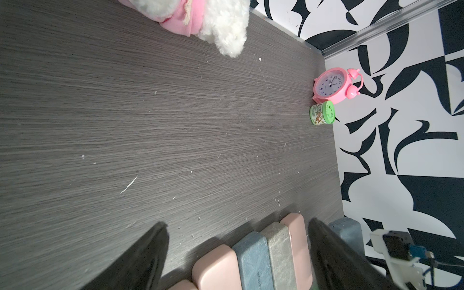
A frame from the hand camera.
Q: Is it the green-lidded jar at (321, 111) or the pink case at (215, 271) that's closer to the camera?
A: pink case
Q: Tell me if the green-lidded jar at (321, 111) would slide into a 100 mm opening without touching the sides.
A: yes
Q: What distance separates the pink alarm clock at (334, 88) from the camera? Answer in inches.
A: 20.0
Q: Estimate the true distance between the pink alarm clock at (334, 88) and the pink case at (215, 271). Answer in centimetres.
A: 54.5
